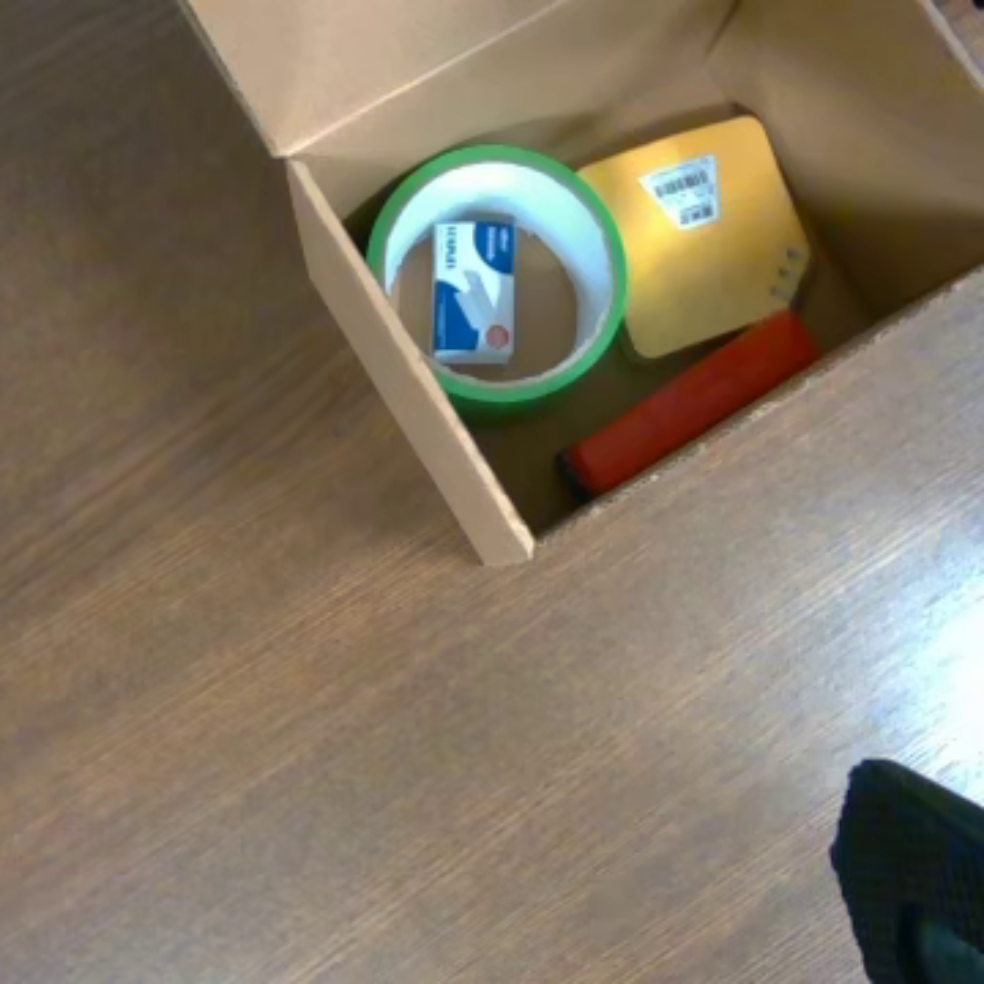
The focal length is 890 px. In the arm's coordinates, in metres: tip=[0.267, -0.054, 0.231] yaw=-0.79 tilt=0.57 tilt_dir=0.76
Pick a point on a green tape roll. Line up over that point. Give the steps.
Green tape roll: pixel (509, 181)
Spot straight below the gripper: (405, 654)
Gap right in the image ≈ 0.035 m
Gap up in the image ≈ 0.169 m
Image right, in the arm's axes = (cos(yaw), sin(yaw)) = (cos(-0.79), sin(-0.79)) = (0.704, -0.710)
Image up, in the arm's axes = (-sin(yaw), cos(yaw)) = (0.710, 0.704)
Move = gap right · image right + gap up · image up = 0.035 · (0.704, -0.710) + 0.169 · (0.710, 0.704) = (0.145, 0.094) m
Goal = tip + move = (0.267, -0.054) + (0.145, 0.094) = (0.412, 0.040) m
Length of the move = √(0.145² + 0.094²) = 0.173 m
Lined up before moving (within 0.02 m)? 0.173 ≥ 0.02, so no
